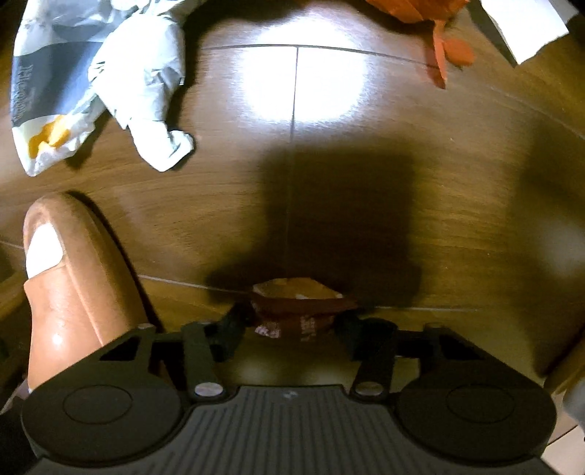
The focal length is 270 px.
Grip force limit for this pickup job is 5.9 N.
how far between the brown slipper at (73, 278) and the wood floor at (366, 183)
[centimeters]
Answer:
Approximately 17.4cm.
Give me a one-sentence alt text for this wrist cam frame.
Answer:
A black two-finger gripper over a wood floor with crumpled wrappers and a tan slipper nearby.
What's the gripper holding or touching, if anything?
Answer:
It appears to be holding a small crumpled brownish wrapper between its fingertips.
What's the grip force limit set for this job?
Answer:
The grip force limit is 5.9 N.
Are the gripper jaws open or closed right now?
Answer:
Partly open
